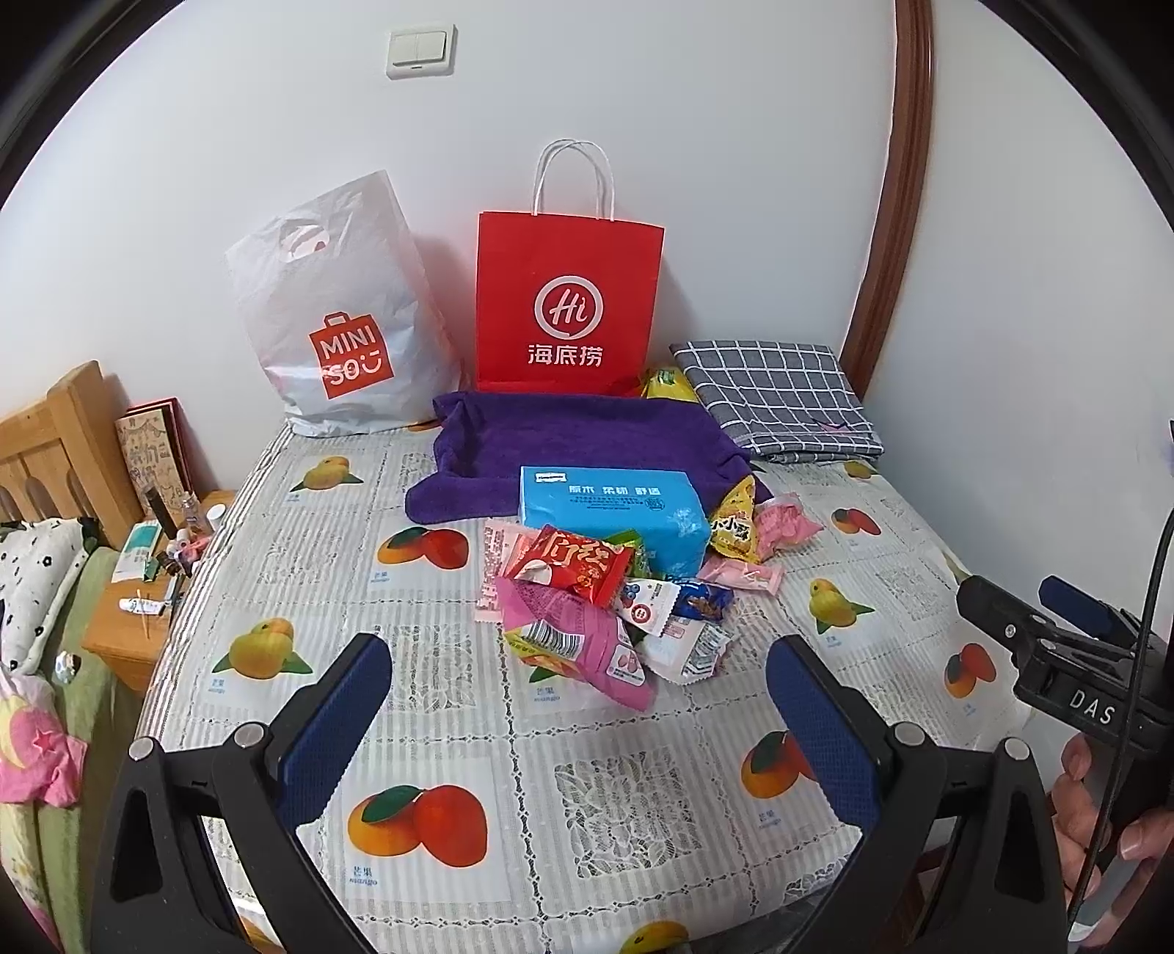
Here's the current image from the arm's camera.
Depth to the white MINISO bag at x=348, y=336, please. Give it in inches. 18 inches
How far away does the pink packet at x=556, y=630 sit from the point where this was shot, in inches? 10 inches
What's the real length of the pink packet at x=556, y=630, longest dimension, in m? 0.10 meters
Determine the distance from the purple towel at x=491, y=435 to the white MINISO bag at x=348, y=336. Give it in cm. 21 centimeters
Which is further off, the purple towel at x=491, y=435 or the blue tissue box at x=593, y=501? the purple towel
